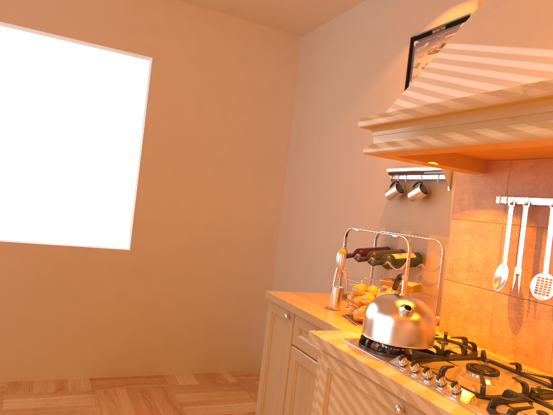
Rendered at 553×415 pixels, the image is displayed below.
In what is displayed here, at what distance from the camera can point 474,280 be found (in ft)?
6.19

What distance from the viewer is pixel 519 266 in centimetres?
167

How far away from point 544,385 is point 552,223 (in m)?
0.51

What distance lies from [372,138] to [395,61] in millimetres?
452

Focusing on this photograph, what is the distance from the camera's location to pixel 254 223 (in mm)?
3754

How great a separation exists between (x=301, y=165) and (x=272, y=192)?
1.11ft

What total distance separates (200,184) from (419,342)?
2.35 m

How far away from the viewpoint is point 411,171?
94.6 inches

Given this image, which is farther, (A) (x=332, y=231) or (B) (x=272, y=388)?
(A) (x=332, y=231)

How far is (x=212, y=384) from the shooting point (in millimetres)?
3439

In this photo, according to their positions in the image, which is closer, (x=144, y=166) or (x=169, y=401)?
(x=169, y=401)

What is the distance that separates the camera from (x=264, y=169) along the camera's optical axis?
3.77 meters

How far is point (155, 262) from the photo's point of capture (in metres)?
3.44

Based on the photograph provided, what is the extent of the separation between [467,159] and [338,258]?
716 millimetres

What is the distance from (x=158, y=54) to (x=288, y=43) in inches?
41.1

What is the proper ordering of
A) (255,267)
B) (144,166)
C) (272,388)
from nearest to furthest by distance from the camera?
(272,388) < (144,166) < (255,267)

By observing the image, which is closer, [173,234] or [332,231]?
[332,231]

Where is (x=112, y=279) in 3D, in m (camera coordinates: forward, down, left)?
(3.32, 0.50, 1.14)

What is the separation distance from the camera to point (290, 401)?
2.19 m

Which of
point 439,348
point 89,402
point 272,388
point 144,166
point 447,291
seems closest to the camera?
point 439,348

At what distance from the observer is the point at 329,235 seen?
10.4ft

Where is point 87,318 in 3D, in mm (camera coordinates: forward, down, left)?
(3264, 756, 1290)

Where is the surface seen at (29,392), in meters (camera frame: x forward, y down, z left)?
(2.97, 1.14, 1.53)
